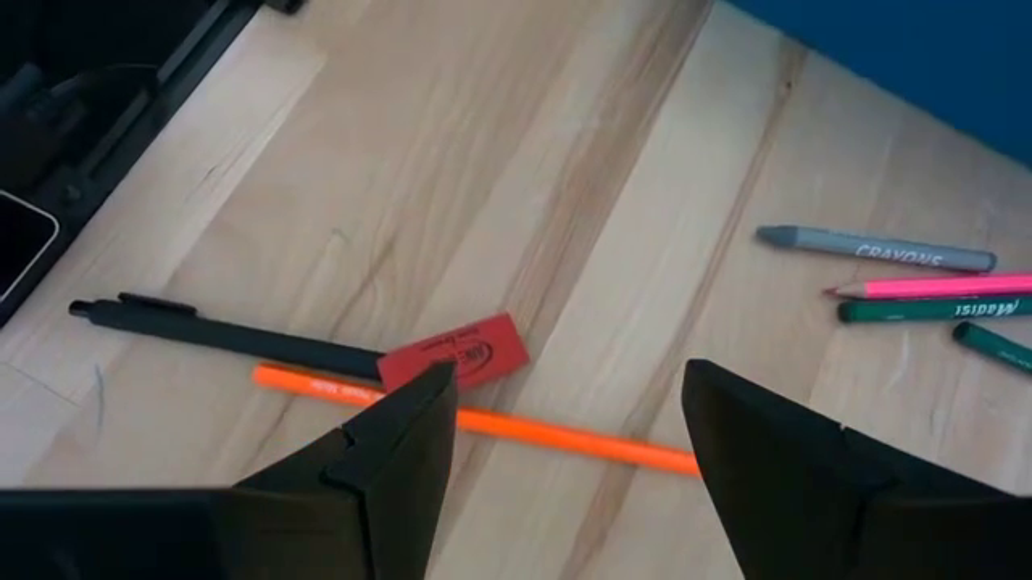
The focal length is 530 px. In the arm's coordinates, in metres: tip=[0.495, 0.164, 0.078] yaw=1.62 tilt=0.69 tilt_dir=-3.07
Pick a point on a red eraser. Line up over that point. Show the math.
Red eraser: pixel (481, 345)
Where the gripper would land: (553, 419)
Offset right in the image ≈ -0.025 m
Offset up in the image ≈ 0.025 m
Image right, in the arm's axes = (cos(yaw), sin(yaw)) = (cos(1.62), sin(1.62)) = (-0.049, 0.999)
Image up, in the arm's axes = (-sin(yaw), cos(yaw)) = (-0.999, -0.049)
Move = offset right × image right + offset up × image up = -0.025 × (-0.049, 0.999) + 0.025 × (-0.999, -0.049) = (-0.024, -0.026) m
New position = tip + move = (0.495, 0.164) + (-0.024, -0.026) = (0.471, 0.138) m
Distance to move = √((-0.024)² + (-0.026)²) = 0.035 m
Already lined up (within 0.02 m)? 0.035 ≥ 0.02, so no
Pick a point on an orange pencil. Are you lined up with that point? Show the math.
Orange pencil: pixel (478, 421)
Where the gripper would land: (553, 419)
Offset right in the image ≈ -0.026 m
Offset up in the image ≈ -0.001 m
Image right, in the arm's axes = (cos(yaw), sin(yaw)) = (cos(1.62), sin(1.62)) = (-0.049, 0.999)
Image up, in the arm's axes = (-sin(yaw), cos(yaw)) = (-0.999, -0.049)
Move = offset right × image right + offset up × image up = -0.026 × (-0.049, 0.999) + (-0.001) × (-0.999, -0.049) = (0.002, -0.026) m
New position = tip + move = (0.495, 0.164) + (0.002, -0.026) = (0.497, 0.138) m
Distance to move = √(0.002² + (-0.026)²) = 0.026 m
Lined up (within 0.02 m)? 0.026 ≥ 0.02, so no
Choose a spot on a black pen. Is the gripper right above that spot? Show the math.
Black pen: pixel (141, 314)
Where the gripper would land: (553, 419)
Offset right in the image ≈ -0.149 m
Offset up in the image ≈ 0.035 m
Image right, in the arm's axes = (cos(yaw), sin(yaw)) = (cos(1.62), sin(1.62)) = (-0.049, 0.999)
Image up, in the arm's axes = (-sin(yaw), cos(yaw)) = (-0.999, -0.049)
Move = offset right × image right + offset up × image up = -0.149 × (-0.049, 0.999) + 0.035 × (-0.999, -0.049) = (-0.028, -0.151) m
New position = tip + move = (0.495, 0.164) + (-0.028, -0.151) = (0.467, 0.013) m
Distance to move = √((-0.028)² + (-0.151)²) = 0.154 m
Lined up (within 0.02 m)? 0.154 ≥ 0.02, so no
